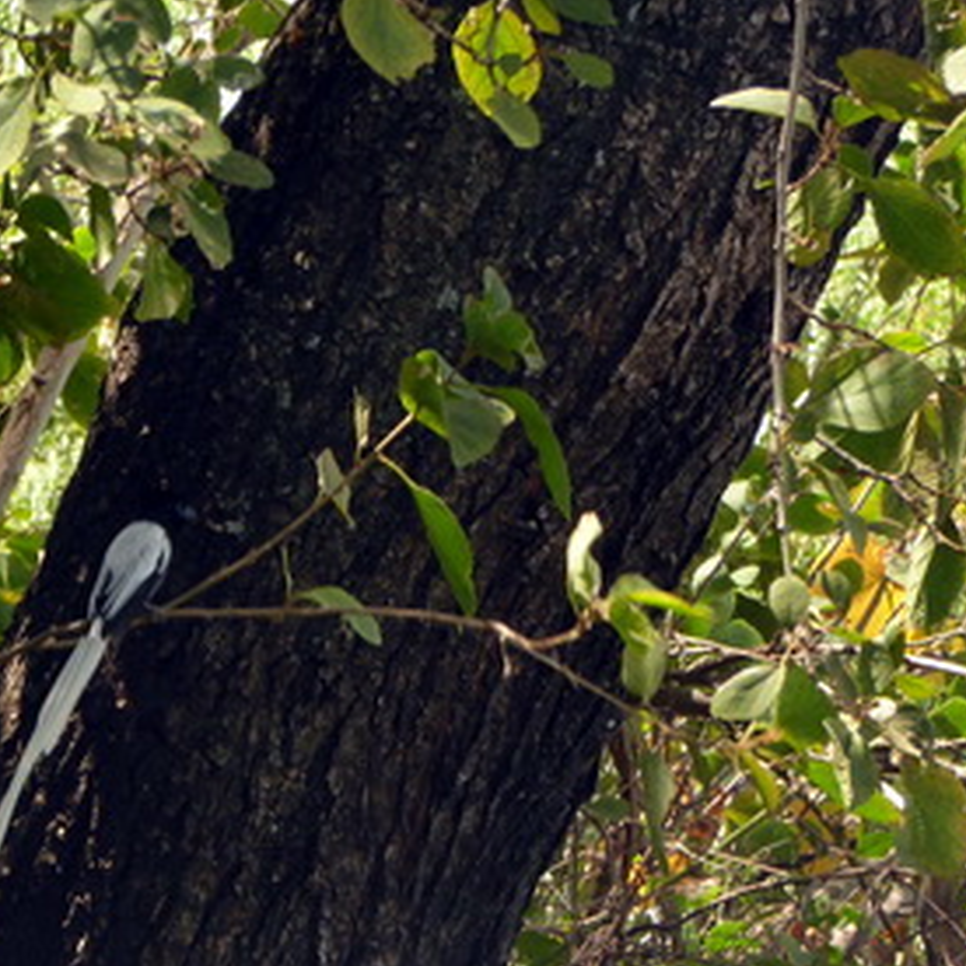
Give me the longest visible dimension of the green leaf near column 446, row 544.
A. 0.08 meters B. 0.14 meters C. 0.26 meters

A

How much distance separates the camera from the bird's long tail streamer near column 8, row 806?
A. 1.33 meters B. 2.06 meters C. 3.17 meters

B

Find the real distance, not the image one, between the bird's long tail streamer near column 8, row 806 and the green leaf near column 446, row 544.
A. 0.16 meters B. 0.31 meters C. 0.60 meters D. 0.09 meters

B

